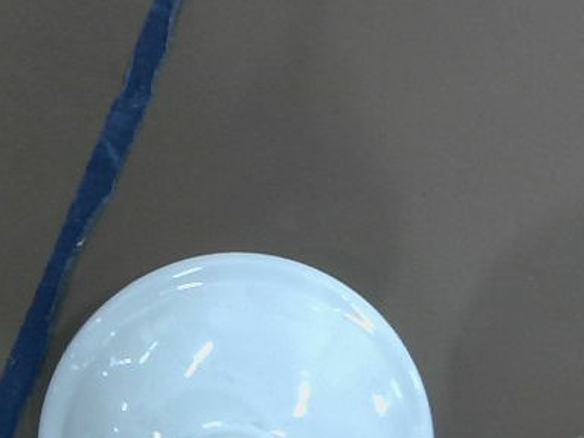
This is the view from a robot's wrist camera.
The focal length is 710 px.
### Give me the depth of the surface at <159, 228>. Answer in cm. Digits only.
20.3

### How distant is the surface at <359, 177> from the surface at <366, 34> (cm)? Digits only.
4.2

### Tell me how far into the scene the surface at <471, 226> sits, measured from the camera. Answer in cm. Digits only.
20.7

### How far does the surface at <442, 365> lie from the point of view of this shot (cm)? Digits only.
20.8

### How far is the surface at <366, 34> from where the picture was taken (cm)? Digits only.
20.4

